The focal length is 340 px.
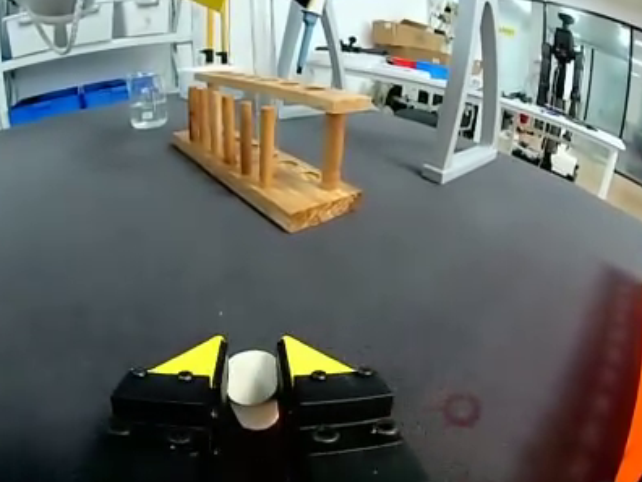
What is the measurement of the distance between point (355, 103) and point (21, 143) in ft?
1.77

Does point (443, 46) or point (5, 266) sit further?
point (443, 46)

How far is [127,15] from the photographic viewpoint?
1.26m

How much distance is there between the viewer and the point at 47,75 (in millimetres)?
1473

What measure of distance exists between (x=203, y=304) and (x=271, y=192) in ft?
0.36

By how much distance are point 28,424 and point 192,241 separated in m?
0.15

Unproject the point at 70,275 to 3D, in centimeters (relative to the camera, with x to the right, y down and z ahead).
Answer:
(-14.4, 2.3, 16.0)

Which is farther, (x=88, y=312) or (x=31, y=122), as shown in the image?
(x=31, y=122)

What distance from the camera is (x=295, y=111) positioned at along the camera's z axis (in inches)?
20.08

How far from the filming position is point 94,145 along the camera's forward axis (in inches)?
14.45

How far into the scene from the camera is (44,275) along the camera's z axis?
0.15 metres

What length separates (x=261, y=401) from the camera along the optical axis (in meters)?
0.09

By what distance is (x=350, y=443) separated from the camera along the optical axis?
6.9 centimetres

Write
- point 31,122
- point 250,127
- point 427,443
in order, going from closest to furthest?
1. point 427,443
2. point 250,127
3. point 31,122

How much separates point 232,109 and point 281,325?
0.20 meters

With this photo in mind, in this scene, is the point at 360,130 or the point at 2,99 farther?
the point at 2,99

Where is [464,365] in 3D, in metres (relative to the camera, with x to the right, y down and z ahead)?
(0.067, 0.056, 0.139)

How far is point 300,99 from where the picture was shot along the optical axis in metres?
0.22

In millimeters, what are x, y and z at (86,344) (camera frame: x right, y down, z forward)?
(-103, 50, 124)

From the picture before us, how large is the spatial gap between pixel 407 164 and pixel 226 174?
196mm

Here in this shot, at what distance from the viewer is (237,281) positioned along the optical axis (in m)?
0.18

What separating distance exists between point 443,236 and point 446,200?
2.62 inches

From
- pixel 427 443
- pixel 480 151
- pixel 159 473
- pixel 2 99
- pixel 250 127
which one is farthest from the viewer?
pixel 2 99
